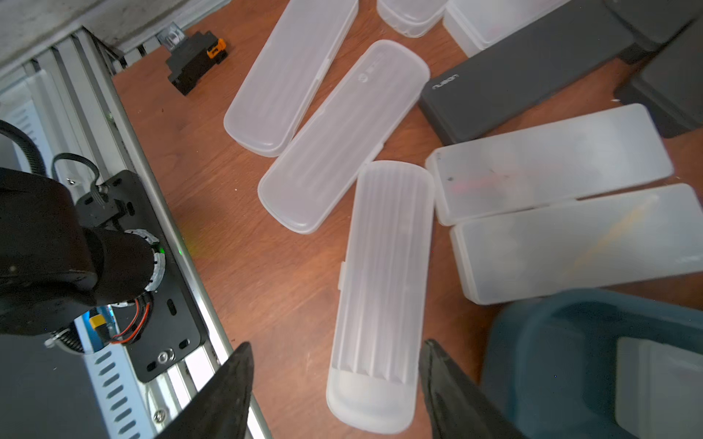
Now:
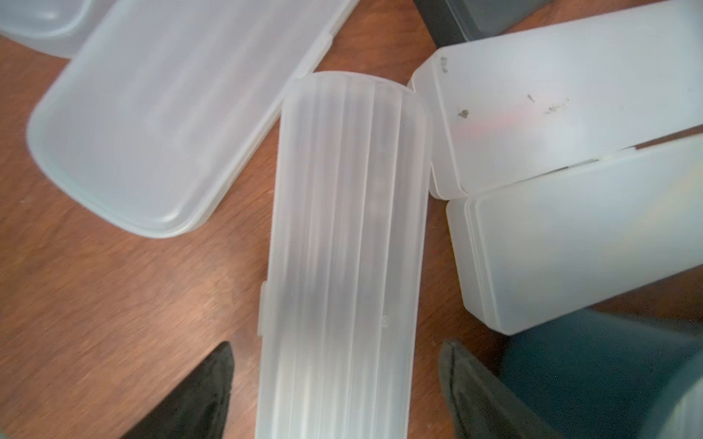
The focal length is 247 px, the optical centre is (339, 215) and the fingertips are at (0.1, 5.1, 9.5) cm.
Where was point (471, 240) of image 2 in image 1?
[459, 249]
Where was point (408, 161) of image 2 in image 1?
[419, 202]
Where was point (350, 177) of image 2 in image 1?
[389, 208]
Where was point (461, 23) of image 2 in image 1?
[450, 134]
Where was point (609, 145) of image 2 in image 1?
[551, 196]
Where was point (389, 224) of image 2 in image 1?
[410, 236]
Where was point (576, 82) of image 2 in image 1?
[522, 162]
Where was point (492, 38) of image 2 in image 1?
[468, 142]
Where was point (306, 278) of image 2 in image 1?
[364, 263]
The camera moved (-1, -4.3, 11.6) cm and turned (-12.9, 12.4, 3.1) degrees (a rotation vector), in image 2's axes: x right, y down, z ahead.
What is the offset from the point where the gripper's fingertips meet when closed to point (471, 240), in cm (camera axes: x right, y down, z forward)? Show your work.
Same point in image 1: (459, 249)
Lens distortion: small
Corrected for the turn = (459, 249) rotated by (12.9, -12.4, -3.1) degrees = (398, 188)
Parallax in x = 398 - 471 = -73 px
Pixels from centre = 398 - 339 = 59 px
Depth = (focal length · move right - pixels from centre · move ahead) / parallax = (247 · (-1) - 59 · 11.6) / (-73) = (-247 - 684.4) / (-73) = -931.4 / (-73) = 12.8 cm
Right of the camera = (x - centre x) · depth / focal length = (471 - 339) · 12.8 / 247 = 6.8 cm
Down from the camera = (y - centre y) · depth / focal length = (240 - 215) · 12.8 / 247 = 1.3 cm
Offset = (right, down, depth) - fingertips = (6.8, 1.3, 12.8) - (0.1, 5.1, 9.5) = (6.7, -3.8, 3.3) cm
Between the fingers? no
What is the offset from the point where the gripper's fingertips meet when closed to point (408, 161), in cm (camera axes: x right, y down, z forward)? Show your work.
Same point in image 1: (419, 202)
Lens distortion: small
Corrected for the turn = (419, 202) rotated by (12.9, -12.4, -3.1) degrees = (362, 143)
Parallax in x = 362 - 408 = -46 px
Pixels from centre = 362 - 339 = 23 px
Depth = (focal length · move right - pixels from centre · move ahead) / parallax = (247 · (-1) - 23 · 11.6) / (-46) = (-247 - 266.8) / (-46) = -513.8 / (-46) = 11.2 cm
Right of the camera ≈ 3.1 cm
Down from the camera ≈ -2.3 cm
Offset = (right, down, depth) - fingertips = (3.1, -2.3, 11.2) - (0.1, 5.1, 9.5) = (3.0, -7.4, 1.7) cm
Between the fingers? no
